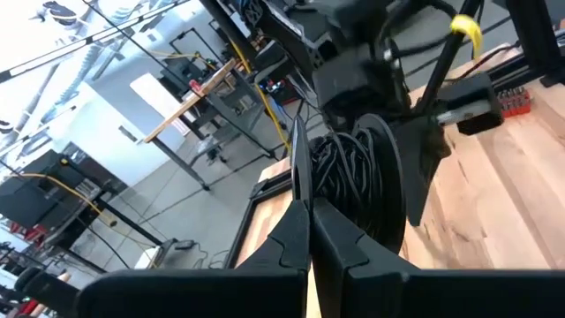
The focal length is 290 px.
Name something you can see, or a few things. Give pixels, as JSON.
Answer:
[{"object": "small round black disc", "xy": [391, 185]}]

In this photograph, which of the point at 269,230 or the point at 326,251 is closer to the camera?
the point at 326,251

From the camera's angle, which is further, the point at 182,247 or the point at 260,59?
the point at 182,247

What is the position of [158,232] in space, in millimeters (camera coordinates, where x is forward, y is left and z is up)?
(3678, 1631, -915)

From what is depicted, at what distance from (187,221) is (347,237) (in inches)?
141.86

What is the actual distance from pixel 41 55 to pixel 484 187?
184.19 inches

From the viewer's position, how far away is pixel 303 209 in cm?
9.1

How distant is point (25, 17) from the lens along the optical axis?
133.31 inches

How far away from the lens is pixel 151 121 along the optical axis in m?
5.544

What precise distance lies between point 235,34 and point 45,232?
7.663 feet

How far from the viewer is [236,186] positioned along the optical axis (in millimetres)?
3224

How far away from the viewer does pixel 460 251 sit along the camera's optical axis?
0.399 metres

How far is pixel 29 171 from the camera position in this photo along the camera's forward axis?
222.5 centimetres

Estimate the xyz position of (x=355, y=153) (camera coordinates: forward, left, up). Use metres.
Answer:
(0.135, -0.033, 0.004)

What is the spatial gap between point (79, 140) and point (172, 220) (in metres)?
3.019

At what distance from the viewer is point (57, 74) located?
4798mm

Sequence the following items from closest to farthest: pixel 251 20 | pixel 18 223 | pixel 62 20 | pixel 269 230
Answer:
pixel 251 20, pixel 269 230, pixel 18 223, pixel 62 20

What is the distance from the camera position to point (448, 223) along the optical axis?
440mm
